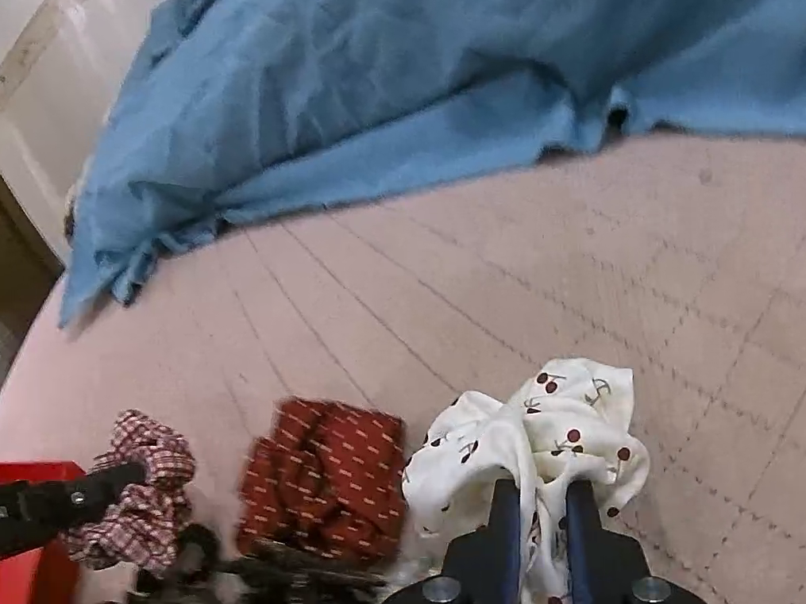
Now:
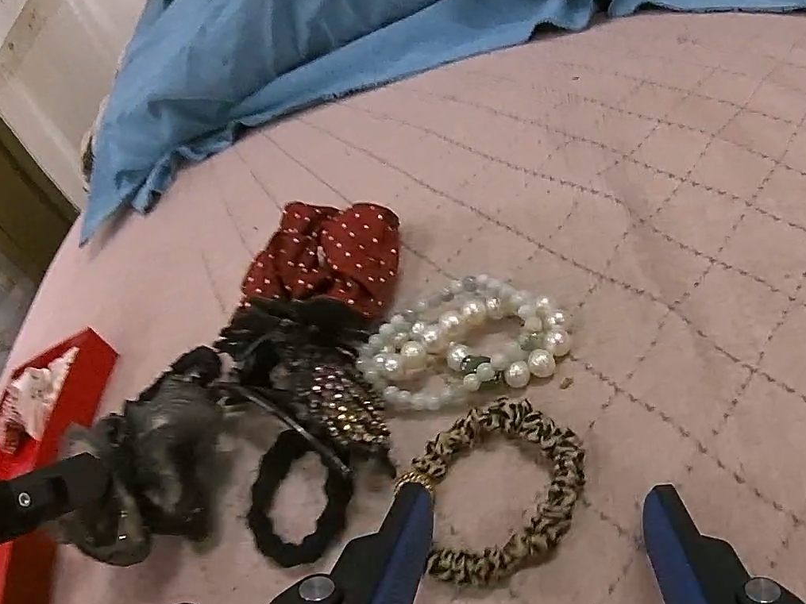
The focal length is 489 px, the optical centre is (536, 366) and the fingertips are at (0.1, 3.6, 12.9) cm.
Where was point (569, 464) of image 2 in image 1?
out of view
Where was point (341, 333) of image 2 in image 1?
[357, 585]
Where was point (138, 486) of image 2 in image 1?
out of view
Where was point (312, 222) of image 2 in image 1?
[311, 429]
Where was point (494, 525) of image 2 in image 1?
out of view
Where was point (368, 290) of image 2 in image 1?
[380, 528]
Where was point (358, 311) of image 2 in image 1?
[372, 553]
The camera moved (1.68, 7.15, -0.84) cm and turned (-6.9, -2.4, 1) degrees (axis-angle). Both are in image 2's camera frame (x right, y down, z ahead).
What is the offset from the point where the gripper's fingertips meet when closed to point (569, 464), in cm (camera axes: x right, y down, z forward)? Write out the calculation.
Match in image 1: out of view, so can't triangulate
Depth: about 13.5 cm
Right of the camera = (x - centre x) * depth / focal length = (569 - 536) * 13.5 / 489 = 0.9 cm
Down from the camera = (y - centre y) * depth / focal length = (464 - 366) * 13.5 / 489 = 2.7 cm
From the fingertips = (right, down, depth) - fingertips = (0.9, 2.7, 13.5) - (0.1, 3.6, 12.9) = (0.8, -0.9, 0.6) cm
If I closed now, would that point be between the fingertips? maybe
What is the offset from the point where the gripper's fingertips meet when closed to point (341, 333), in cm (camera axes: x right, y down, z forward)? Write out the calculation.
Match in image 1: (357, 585)
Lens distortion: too large to triangulate
Depth: about 16.6 cm
Right of the camera: about -7.0 cm
Down from the camera: about -1.2 cm
From the fingertips = (right, down, depth) - fingertips = (-7.0, -1.2, 16.6) - (0.1, 3.6, 12.9) = (-7.1, -4.8, 3.7) cm
If I closed now, would that point be between the fingertips? no
